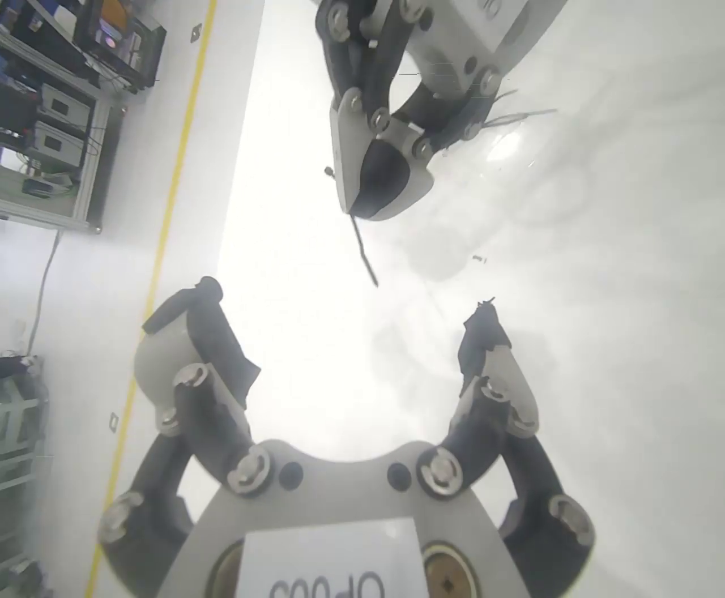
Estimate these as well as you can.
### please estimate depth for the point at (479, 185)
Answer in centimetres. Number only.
23.9

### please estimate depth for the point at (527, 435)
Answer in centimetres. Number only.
7.6

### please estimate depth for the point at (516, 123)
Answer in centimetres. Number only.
22.9

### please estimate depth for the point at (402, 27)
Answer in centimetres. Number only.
8.6

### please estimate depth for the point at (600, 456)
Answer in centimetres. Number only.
18.2

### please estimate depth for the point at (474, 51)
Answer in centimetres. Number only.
9.6

